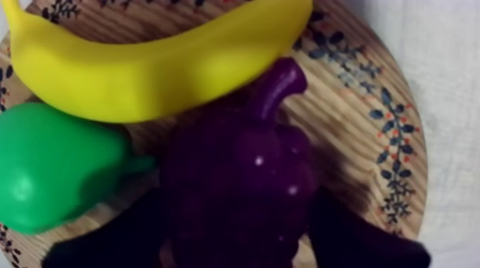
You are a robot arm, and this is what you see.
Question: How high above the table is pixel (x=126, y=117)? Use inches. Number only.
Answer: 1.2

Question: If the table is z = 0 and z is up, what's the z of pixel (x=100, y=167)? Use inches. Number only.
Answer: 0.9

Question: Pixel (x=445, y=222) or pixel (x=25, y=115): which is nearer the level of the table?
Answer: pixel (x=445, y=222)

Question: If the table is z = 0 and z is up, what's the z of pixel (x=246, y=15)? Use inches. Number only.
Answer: 1.3

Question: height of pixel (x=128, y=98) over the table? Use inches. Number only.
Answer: 1.3

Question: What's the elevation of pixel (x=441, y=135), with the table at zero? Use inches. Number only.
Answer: 0.0

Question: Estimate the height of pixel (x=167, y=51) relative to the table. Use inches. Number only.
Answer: 1.3

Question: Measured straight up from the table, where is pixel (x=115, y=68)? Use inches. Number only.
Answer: 1.3

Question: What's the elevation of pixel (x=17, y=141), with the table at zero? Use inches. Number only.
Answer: 1.8

